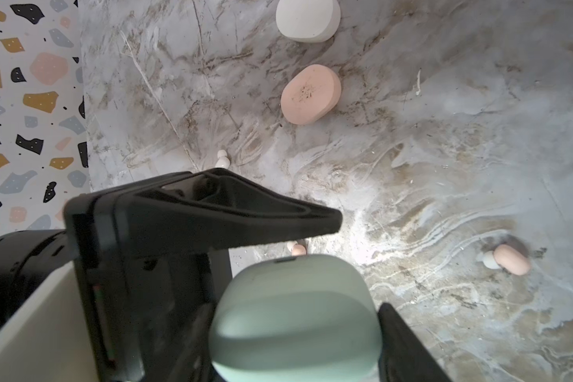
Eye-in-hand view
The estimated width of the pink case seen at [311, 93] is 6.1 centimeters.
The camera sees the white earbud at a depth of 33.3 centimeters.
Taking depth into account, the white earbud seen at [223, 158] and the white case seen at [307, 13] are 18.4 centimeters apart.
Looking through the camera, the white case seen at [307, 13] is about 23.4 centimeters away.
